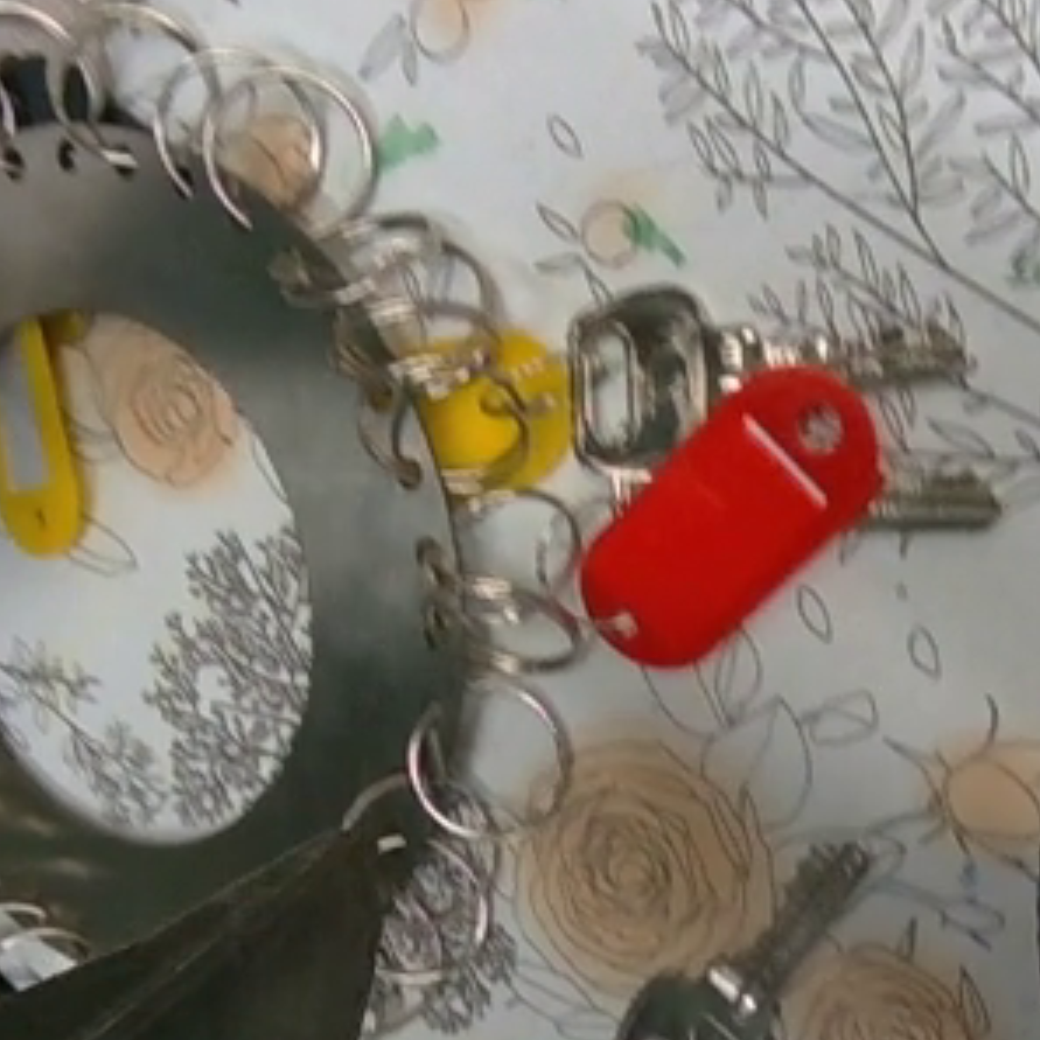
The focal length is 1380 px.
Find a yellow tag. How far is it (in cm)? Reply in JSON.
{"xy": [19, 383], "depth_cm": 22.5}
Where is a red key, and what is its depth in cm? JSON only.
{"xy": [772, 477], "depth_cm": 17.3}
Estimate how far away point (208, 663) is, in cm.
22.3
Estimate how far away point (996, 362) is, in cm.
16.6
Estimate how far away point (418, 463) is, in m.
0.191
